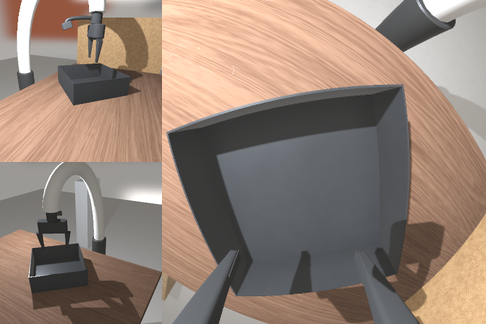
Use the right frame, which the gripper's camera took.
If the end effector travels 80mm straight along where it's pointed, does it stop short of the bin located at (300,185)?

Yes

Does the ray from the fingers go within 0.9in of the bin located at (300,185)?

Yes

